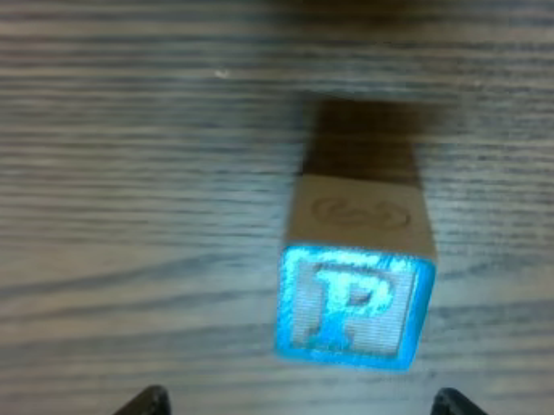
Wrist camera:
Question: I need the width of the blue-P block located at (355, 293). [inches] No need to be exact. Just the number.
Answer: 1

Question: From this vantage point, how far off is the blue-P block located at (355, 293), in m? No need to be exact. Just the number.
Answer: 0.10

